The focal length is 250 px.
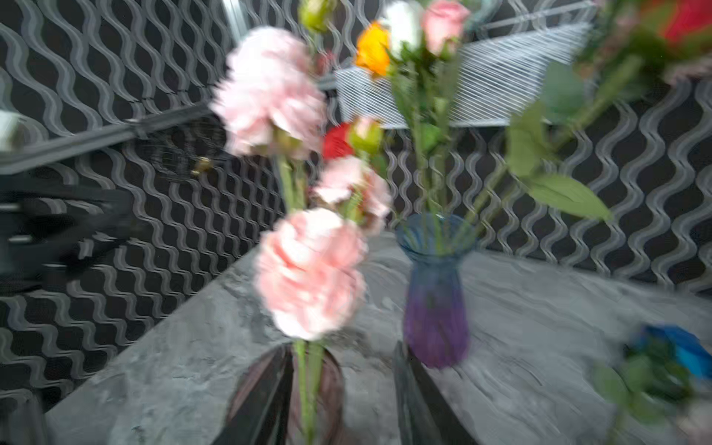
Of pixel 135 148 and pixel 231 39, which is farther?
pixel 231 39

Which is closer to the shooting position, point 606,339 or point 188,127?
point 606,339

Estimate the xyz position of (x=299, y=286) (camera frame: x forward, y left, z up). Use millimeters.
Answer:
(145, 27, -37)

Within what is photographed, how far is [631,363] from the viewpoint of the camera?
344 millimetres

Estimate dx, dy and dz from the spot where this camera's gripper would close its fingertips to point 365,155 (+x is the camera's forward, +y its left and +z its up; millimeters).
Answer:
(109, -15, 99)

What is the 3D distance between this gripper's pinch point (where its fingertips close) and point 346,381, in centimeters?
38.0

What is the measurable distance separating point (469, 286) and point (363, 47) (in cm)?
47.2

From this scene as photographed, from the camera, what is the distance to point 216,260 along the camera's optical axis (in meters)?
0.765

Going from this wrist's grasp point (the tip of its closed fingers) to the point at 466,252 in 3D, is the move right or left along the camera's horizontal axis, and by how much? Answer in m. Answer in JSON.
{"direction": "right", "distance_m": 0.144}

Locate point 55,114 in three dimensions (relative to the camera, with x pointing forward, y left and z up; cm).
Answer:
(45.6, 53.5, 17.8)

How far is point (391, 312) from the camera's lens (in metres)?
0.514

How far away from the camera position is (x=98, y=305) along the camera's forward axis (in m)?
0.547

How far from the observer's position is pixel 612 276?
49.4 cm

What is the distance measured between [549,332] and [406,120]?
41.2 cm

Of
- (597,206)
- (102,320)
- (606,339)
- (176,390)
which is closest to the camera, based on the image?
(597,206)

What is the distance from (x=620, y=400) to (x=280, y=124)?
0.528m

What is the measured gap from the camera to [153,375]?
48.7 cm

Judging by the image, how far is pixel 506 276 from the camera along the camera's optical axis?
538mm

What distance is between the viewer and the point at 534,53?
0.354 m

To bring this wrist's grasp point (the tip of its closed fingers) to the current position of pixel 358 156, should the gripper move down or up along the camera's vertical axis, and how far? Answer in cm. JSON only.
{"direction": "up", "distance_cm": 9.9}

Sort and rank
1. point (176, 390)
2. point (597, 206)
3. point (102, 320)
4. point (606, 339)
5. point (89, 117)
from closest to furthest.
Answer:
point (597, 206) → point (606, 339) → point (176, 390) → point (89, 117) → point (102, 320)

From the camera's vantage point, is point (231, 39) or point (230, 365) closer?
point (230, 365)

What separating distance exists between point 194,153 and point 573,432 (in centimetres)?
88.0

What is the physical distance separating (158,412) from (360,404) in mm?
350

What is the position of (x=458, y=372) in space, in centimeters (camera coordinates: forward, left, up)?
(39.7, -18.0, -22.9)

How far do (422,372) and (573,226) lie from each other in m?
0.610

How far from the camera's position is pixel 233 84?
0.174 meters
